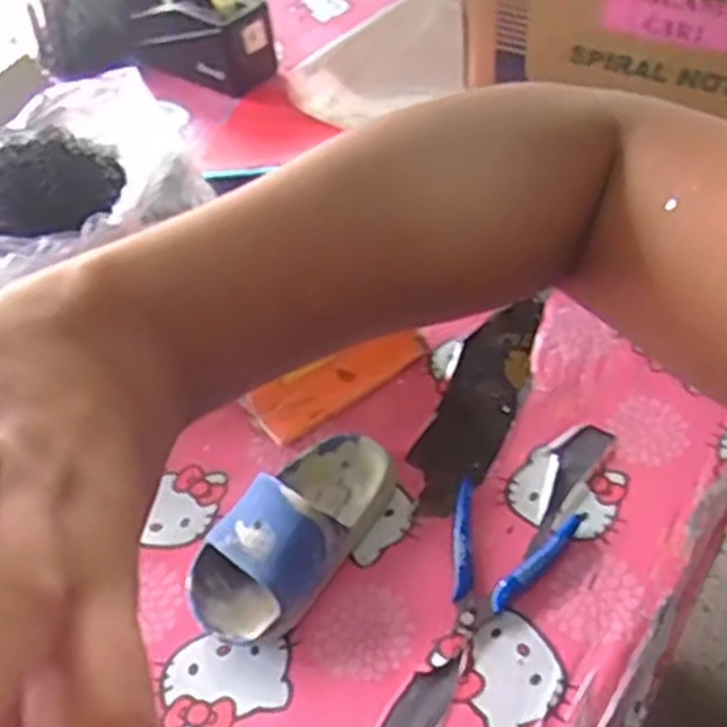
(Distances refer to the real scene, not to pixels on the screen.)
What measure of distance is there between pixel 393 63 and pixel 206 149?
253 mm

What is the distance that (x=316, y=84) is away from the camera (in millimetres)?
1014

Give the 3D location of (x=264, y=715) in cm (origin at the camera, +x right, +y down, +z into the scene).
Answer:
(-6.1, 21.8, 55.4)

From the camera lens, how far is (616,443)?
0.680 metres

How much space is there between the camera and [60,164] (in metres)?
0.730

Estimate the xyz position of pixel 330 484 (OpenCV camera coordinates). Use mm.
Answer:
(-24, 89, 658)

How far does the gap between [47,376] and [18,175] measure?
583 millimetres

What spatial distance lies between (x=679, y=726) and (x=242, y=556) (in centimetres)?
93.0

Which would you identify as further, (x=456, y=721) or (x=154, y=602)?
(x=154, y=602)

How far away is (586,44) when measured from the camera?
0.800 metres

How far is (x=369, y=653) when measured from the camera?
1.878 ft

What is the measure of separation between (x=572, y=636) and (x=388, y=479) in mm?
170

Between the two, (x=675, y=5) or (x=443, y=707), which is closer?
(x=443, y=707)

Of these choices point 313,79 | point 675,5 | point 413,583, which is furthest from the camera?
point 313,79

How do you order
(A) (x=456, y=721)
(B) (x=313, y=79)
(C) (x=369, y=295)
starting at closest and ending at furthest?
(C) (x=369, y=295) < (A) (x=456, y=721) < (B) (x=313, y=79)

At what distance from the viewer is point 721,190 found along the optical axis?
0.260 meters

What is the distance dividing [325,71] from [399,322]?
80.5cm

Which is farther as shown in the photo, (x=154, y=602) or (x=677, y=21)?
(x=677, y=21)

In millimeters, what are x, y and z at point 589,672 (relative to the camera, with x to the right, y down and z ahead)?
(141, 193, 550)

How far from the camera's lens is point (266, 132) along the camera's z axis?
3.391 feet

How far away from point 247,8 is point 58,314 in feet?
2.997

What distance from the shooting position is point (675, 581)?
59.1cm

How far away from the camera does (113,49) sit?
3.685 ft
